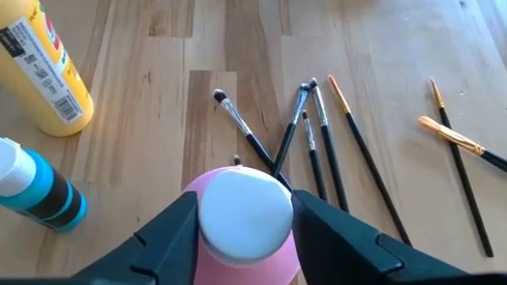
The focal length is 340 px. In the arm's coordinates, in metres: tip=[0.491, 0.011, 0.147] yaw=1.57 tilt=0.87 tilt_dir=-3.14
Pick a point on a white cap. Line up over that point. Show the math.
White cap: pixel (237, 217)
Where the gripper would land: (251, 202)
Offset right in the picture: about -0.005 m
Offset up in the picture: about -0.009 m
Picture right, in the arm's axes = (cos(yaw), sin(yaw)) = (cos(1.57), sin(1.57)) = (0.001, 1.000)
Picture up, in the arm's axes = (-sin(yaw), cos(yaw)) = (-1.000, 0.001)
Move = offset right * picture right + offset up * picture up = -0.005 * (0.001, 1.000) + (-0.009) * (-1.000, 0.001) = (0.009, -0.005) m
Target = tip + move = (0.491, 0.011) + (0.009, -0.005) = (0.500, 0.006) m
Distance to move = sqrt(0.009^2 + (-0.005)^2) = 0.010 m
Lined up already (within 0.02 m)? 0.010 < 0.02, so yes
